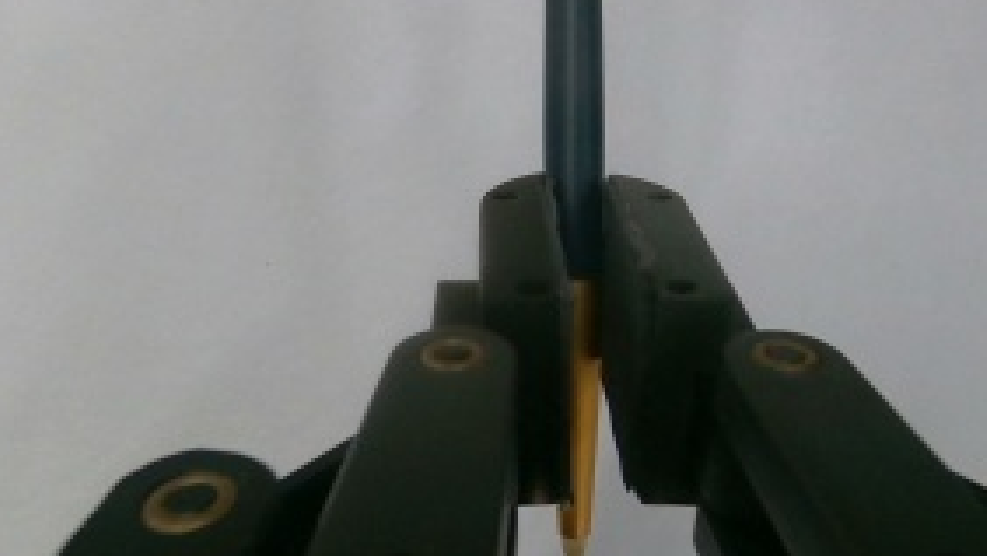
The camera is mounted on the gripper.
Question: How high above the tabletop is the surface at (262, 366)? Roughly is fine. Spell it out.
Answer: Zero centimetres.

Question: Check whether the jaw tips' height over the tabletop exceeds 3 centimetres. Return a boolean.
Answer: True.

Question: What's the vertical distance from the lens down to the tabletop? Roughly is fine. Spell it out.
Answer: Seventeen centimetres.

